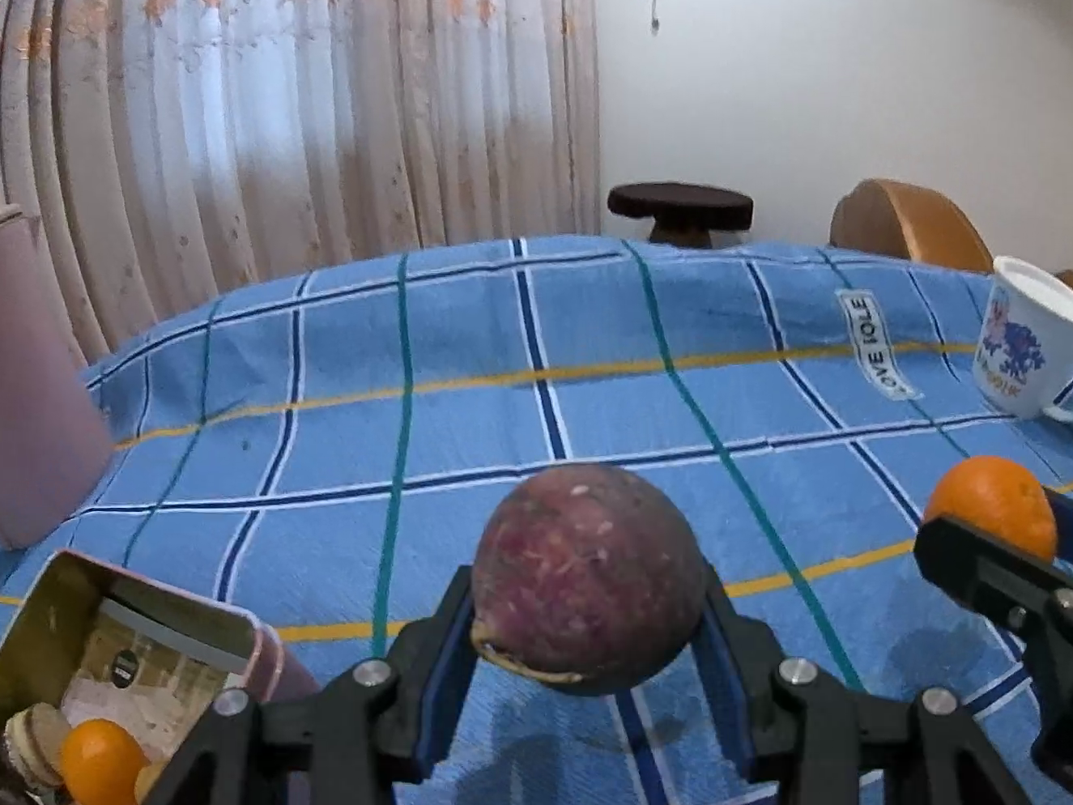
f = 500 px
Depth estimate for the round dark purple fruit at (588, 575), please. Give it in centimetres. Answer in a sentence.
In camera coordinates, the round dark purple fruit at (588, 575) has a depth of 8.3 cm.
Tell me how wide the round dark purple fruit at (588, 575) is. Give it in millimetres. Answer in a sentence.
The width across the round dark purple fruit at (588, 575) works out to 47 mm.
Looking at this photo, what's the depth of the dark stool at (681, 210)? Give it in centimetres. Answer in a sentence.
The dark stool at (681, 210) is at a depth of 174.8 cm.
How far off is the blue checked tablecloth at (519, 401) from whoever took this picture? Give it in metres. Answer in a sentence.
From the viewpoint of this photo, the blue checked tablecloth at (519, 401) is 0.271 m away.
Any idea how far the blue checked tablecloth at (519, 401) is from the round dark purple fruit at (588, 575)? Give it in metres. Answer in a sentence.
distance from the blue checked tablecloth at (519, 401) to the round dark purple fruit at (588, 575) is roughly 0.197 m
